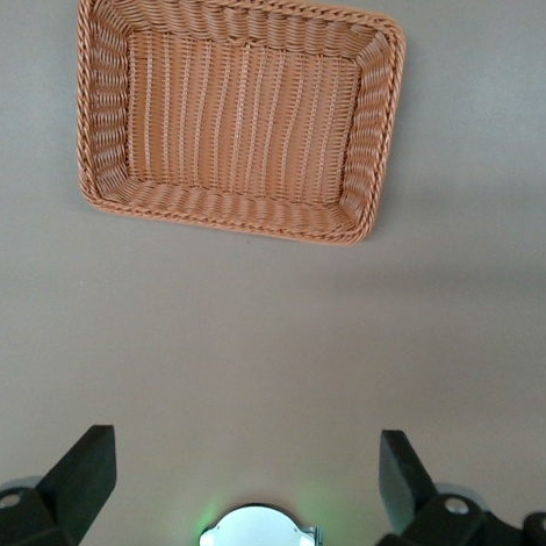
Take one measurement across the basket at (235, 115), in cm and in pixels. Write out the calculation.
Actual size ≈ 34.5 cm
Edge pixels: (78, 89), (390, 133)
Size in pixels = √((390 - 78)² + (133 - 89)²) = 315 px
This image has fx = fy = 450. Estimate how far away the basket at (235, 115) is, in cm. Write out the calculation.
Distance from the camera = focal length × actual size / size in pixels = 450 × 34.5 / 315 = 49.3 cm
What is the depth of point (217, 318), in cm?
62.5
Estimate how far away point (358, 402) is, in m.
0.66
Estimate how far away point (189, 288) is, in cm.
61.3
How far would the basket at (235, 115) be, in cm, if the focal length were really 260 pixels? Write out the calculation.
Distance from the camera = focal length × actual size / size in pixels = 260 × 34.5 / 315 = 28.5 cm
